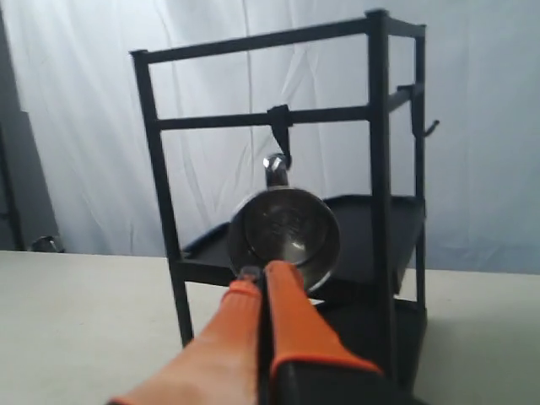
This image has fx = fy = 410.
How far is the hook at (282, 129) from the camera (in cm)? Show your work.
Actual size ≈ 4.5 cm
Edge pixels: (277, 107), (290, 162)
Apparent size = √((290 − 277)² + (162 − 107)²) = 57 px
Depth = focal length × actual size ÷ apparent size = 410 × 4.5 ÷ 57 = 32.4 cm
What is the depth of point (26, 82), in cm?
99.9
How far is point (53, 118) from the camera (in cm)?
100.4
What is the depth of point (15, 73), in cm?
100.2
